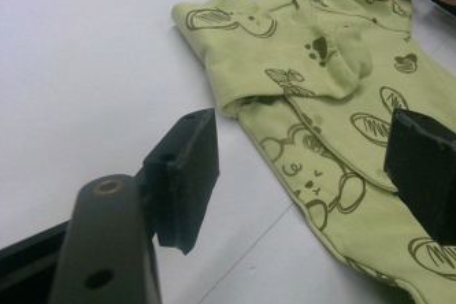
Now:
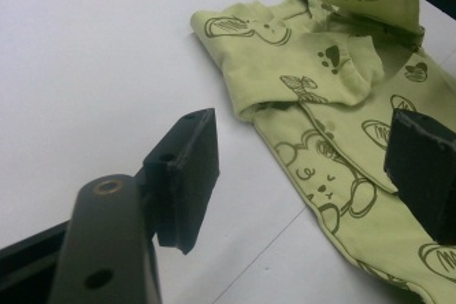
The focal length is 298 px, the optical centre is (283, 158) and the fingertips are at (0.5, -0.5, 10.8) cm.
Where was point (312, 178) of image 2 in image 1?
[299, 174]
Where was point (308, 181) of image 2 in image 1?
[295, 177]
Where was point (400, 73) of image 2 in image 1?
[389, 64]
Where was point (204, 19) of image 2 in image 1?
[186, 11]
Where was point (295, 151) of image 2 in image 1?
[281, 146]
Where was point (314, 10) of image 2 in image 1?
[301, 1]
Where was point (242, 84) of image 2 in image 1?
[225, 78]
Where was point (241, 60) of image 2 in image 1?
[224, 54]
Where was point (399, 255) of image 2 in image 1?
[388, 250]
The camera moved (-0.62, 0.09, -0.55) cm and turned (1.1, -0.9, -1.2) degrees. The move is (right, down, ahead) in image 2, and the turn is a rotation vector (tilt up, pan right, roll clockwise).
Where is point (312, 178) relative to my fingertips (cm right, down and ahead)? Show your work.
Same point in image 1: (299, 174)
Lens distortion: small
Corrected for the turn = (299, 174) rotated by (-1.1, 0.9, 1.2) degrees = (303, 180)
Shift in x = 303 - 312 = -9 px, too small to triangulate
Depth by eye ≈ 20.1 cm
Right of the camera = (x - centre x) × depth / focal length = (312 - 283) × 20.1 / 298 = 2.0 cm
Down from the camera = (y - centre y) × depth / focal length = (178 - 158) × 20.1 / 298 = 1.3 cm
From the fingertips = (right, down, depth) - fingertips = (2.0, 1.3, 20.1) - (0.5, -0.5, 10.8) = (1.5, 1.8, 9.3) cm
Between the fingers? no
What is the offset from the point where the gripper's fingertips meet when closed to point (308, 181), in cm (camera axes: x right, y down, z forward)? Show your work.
Same point in image 1: (295, 177)
Lens distortion: small
Corrected for the turn = (295, 177) rotated by (-1.1, 0.9, 1.2) degrees = (299, 183)
Shift in x = 299 - 308 = -9 px, too small to triangulate
Depth by eye ≈ 19.9 cm
Right of the camera = (x - centre x) × depth / focal length = (308 - 283) × 19.9 / 298 = 1.7 cm
Down from the camera = (y - centre y) × depth / focal length = (181 - 158) × 19.9 / 298 = 1.5 cm
From the fingertips = (right, down, depth) - fingertips = (1.7, 1.5, 19.9) - (0.5, -0.5, 10.8) = (1.2, 2.0, 9.1) cm
Between the fingers? no
